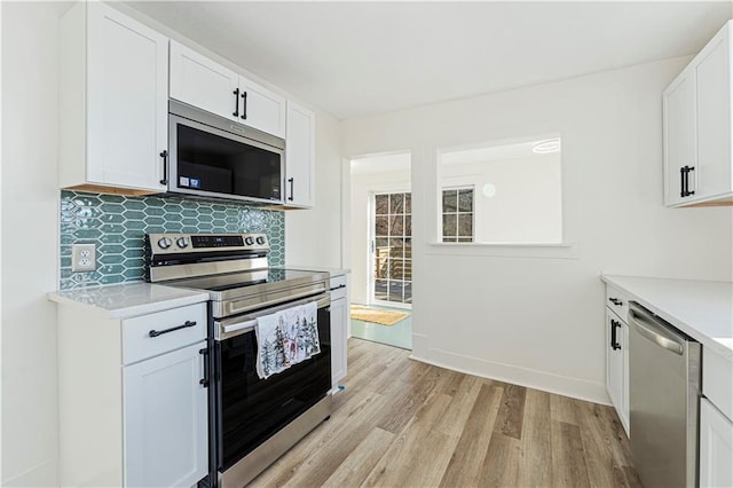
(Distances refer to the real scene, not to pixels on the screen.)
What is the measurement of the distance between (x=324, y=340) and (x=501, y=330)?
5.13 ft

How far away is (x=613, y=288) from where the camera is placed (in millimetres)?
2230

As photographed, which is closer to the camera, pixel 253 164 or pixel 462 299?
pixel 253 164

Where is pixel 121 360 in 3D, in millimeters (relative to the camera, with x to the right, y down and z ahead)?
(-886, 421, 1235)

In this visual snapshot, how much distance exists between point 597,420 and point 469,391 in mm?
824

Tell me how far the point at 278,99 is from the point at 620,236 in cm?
260

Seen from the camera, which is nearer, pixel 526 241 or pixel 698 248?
pixel 698 248

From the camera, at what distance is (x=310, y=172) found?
270 centimetres

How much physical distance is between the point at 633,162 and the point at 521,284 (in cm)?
116

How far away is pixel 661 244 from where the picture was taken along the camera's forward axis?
2.33 metres

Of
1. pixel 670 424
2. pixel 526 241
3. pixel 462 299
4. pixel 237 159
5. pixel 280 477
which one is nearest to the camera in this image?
pixel 670 424

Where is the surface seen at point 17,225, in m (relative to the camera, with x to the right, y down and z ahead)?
(-1.52, -0.08, 1.48)

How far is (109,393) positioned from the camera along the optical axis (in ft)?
4.25

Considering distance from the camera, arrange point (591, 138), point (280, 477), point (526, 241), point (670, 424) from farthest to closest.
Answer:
point (526, 241) → point (591, 138) → point (280, 477) → point (670, 424)

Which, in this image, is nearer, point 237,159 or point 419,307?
point 237,159

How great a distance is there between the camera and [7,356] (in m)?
1.46

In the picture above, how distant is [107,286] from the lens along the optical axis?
67.3 inches

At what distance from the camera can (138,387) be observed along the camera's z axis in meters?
1.27

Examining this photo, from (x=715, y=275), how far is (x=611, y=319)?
2.27 feet

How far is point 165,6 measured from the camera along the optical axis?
1.81m

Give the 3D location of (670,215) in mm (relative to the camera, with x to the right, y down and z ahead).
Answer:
(2057, -190, 2307)

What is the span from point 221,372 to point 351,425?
39.8 inches

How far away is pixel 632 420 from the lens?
1.65 metres
